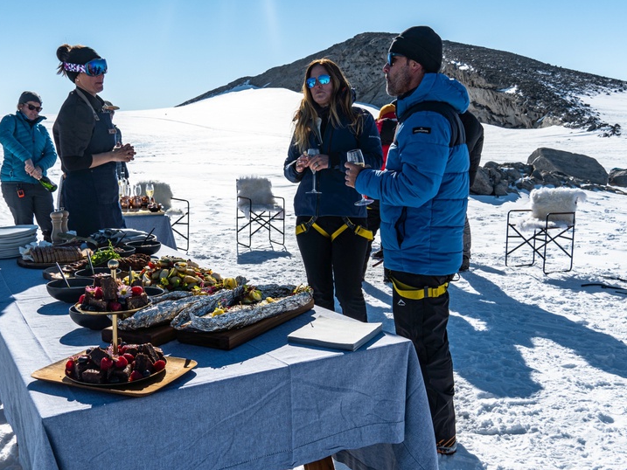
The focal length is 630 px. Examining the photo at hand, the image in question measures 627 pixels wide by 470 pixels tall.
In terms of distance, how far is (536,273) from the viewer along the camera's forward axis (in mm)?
7859

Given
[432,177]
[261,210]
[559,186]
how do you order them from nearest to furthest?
[432,177], [261,210], [559,186]

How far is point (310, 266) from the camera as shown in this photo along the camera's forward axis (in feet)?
12.5

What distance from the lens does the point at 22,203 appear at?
589 cm

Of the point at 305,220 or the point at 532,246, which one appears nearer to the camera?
the point at 305,220

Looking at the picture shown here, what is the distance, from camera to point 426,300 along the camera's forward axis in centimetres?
304

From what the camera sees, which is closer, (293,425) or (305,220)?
(293,425)

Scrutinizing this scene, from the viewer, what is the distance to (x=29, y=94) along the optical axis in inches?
236

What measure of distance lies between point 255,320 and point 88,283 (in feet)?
3.00

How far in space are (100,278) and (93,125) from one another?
77.8 inches

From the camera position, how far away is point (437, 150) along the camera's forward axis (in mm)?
2764

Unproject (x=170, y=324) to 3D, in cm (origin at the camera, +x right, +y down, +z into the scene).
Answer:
(-50, 31, 218)

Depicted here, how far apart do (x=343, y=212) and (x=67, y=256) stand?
5.10ft

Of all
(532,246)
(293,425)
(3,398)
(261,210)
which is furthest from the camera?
(261,210)

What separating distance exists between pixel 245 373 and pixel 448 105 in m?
1.64

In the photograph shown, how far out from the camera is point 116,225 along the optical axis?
4348 millimetres

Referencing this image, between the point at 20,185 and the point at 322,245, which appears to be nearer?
the point at 322,245

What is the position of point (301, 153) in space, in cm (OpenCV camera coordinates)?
(-8, -51, 393)

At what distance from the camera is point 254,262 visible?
8.45m

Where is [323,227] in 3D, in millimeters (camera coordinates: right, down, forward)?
(61, -44, 3717)

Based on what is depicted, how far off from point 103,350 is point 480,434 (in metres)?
2.48

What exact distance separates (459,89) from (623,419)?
2.26 metres

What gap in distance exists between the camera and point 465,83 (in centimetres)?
4915
